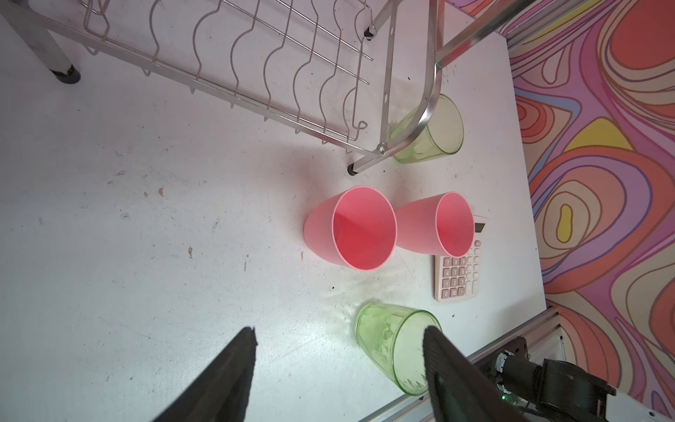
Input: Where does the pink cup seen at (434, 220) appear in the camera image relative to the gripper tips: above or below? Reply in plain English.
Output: In the camera image, the pink cup seen at (434, 220) is above the gripper tips.
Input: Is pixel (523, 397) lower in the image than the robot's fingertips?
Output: Yes.
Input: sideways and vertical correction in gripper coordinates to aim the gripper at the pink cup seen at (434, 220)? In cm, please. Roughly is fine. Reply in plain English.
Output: The in-plane displacement from the gripper axis to the pink cup seen at (434, 220) amounts to 12 centimetres right and 5 centimetres down.
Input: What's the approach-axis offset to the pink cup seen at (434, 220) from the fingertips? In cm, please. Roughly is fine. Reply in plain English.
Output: The approach depth from the fingertips to the pink cup seen at (434, 220) is about 19 centimetres.
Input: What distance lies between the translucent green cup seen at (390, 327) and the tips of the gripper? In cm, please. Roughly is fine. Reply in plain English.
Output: The separation between the fingertips and the translucent green cup seen at (390, 327) measures 20 centimetres.
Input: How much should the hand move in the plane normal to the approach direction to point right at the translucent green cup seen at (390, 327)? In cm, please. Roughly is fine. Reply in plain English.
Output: The alignment correction needed for the translucent green cup seen at (390, 327) in the tool frame is 6 centimetres right and 15 centimetres down.
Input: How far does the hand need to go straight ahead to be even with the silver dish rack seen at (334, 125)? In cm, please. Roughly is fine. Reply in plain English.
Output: For the fingertips to be even with the silver dish rack, the arm must advance 30 centimetres.
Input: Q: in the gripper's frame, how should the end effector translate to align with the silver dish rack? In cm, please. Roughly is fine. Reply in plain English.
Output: Along its own axes, the gripper should go toward the silver dish rack by 0 centimetres left and 3 centimetres up.
